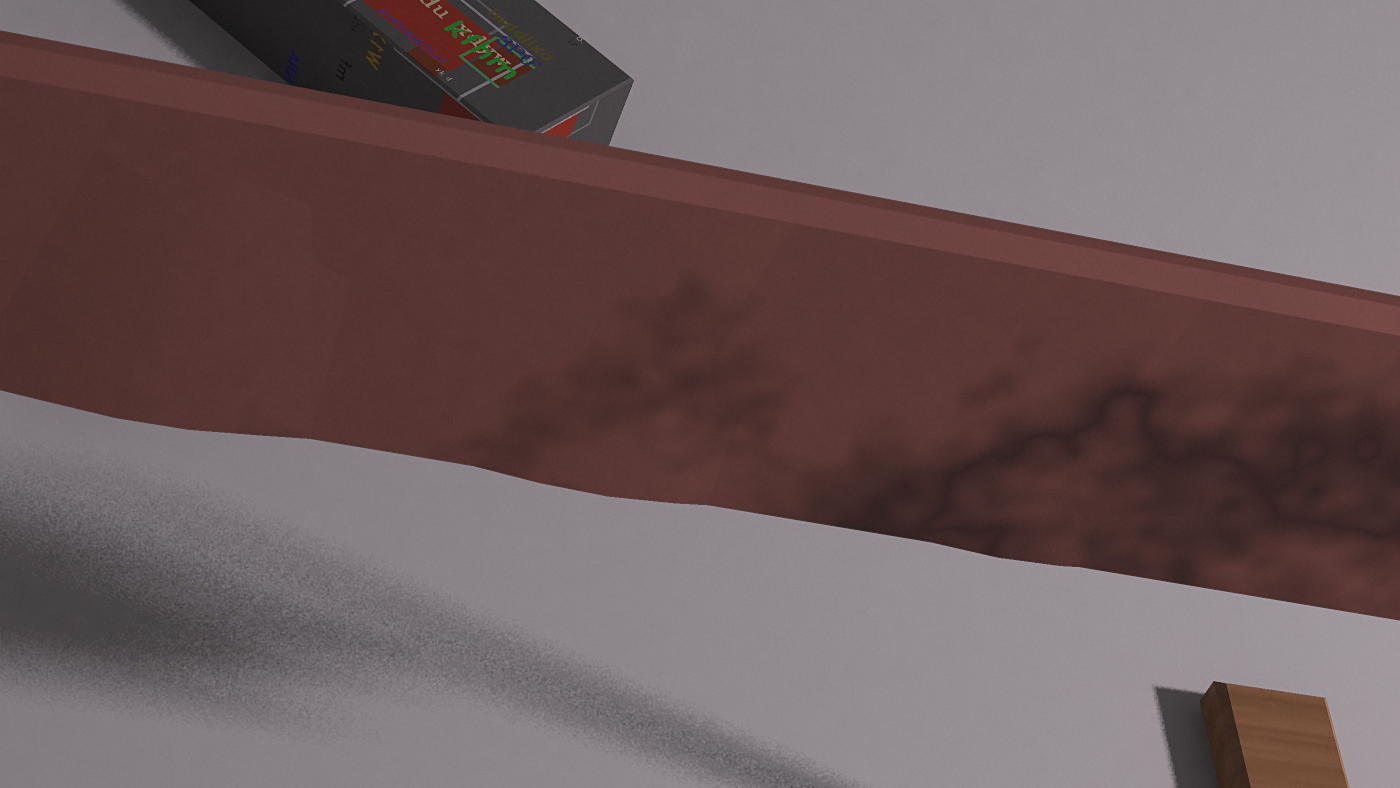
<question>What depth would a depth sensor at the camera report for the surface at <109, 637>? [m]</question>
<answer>0.633 meters</answer>
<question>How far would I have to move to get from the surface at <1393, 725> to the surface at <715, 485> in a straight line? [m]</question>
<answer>0.285 meters</answer>
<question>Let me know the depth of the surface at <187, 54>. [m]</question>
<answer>0.767 meters</answer>
